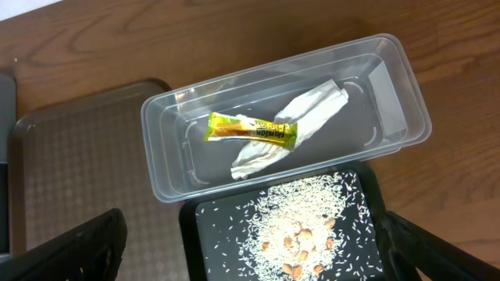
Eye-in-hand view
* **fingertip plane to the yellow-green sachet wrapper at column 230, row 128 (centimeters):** 27.2
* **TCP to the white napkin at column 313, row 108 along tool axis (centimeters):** 27.8
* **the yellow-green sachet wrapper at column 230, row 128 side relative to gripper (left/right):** left
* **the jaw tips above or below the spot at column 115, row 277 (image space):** above
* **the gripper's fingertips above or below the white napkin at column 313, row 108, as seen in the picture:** below
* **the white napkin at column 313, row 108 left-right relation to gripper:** right
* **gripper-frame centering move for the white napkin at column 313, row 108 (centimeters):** right: 9.3 / down: 3.9
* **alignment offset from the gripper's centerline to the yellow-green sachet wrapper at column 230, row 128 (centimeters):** left: 2.8 / down: 6.8
